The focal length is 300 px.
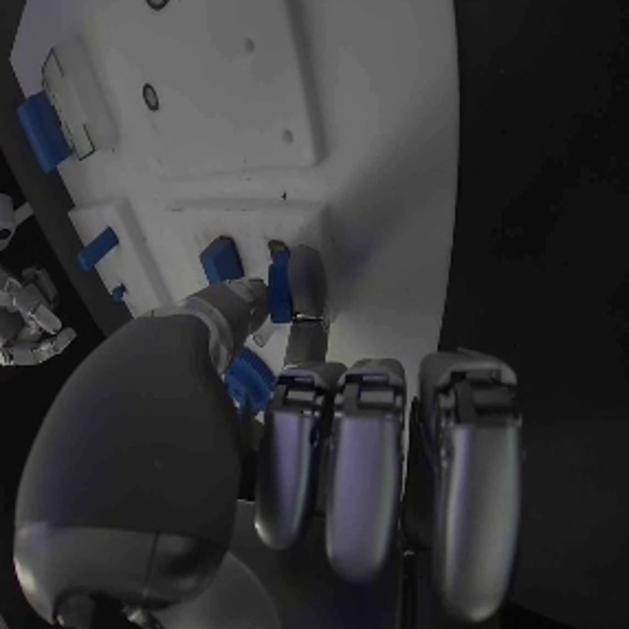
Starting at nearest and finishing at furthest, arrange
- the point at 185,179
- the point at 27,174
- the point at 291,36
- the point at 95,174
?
the point at 291,36, the point at 185,179, the point at 95,174, the point at 27,174

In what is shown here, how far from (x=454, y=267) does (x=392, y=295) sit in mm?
31

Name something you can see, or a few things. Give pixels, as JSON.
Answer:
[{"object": "small blue peg", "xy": [280, 278]}]

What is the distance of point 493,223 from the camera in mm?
97

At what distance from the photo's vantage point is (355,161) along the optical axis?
4.37 inches

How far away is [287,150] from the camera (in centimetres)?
11.2

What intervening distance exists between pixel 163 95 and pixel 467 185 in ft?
0.449

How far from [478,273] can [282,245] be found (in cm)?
8.6

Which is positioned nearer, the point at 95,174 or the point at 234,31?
the point at 234,31

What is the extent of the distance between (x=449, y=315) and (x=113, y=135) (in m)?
0.225

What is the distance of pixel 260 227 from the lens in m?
0.143

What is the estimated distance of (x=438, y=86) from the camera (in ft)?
0.271

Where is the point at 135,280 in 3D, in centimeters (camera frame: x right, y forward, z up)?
(-17.9, 26.8, 3.0)

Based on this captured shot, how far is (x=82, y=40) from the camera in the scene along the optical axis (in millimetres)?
129

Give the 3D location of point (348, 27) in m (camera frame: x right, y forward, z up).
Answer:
(0.015, 0.083, 0.074)

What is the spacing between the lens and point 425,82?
8.4 centimetres

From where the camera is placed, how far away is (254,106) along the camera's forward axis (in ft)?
0.350

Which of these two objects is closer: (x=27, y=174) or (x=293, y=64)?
(x=293, y=64)
